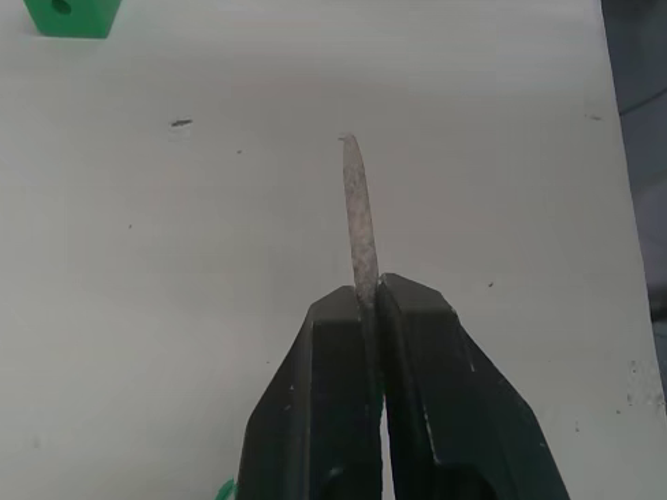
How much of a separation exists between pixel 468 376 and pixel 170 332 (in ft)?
0.361

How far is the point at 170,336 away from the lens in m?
0.156

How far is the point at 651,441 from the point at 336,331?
12.0 centimetres

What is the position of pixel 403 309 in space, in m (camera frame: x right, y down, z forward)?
(0.010, 0.009, 0.079)

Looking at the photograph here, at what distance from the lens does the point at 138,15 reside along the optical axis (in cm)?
22.9

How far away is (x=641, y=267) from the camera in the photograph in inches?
6.85

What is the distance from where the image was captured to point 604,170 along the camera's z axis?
0.637 ft

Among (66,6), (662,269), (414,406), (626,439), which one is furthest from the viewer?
(662,269)

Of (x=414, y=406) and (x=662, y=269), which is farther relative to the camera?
(x=662, y=269)

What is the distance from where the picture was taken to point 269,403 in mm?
69

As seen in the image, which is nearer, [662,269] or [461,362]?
[461,362]

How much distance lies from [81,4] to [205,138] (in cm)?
7.4

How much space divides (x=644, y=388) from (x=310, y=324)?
0.123 m

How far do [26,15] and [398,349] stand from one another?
23.8 centimetres

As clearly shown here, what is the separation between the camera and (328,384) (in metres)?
0.068

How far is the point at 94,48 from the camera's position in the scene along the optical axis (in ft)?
0.715

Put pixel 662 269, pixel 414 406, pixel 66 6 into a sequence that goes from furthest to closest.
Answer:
pixel 662 269
pixel 66 6
pixel 414 406

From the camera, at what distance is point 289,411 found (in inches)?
2.60

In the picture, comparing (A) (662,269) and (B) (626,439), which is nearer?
(B) (626,439)

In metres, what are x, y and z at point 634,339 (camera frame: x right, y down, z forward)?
(0.090, 0.027, 0.162)

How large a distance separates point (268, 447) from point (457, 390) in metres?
0.024

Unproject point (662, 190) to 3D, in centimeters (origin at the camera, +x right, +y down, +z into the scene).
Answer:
(21.2, -3.8, 35.0)

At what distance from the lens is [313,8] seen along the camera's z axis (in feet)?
0.761
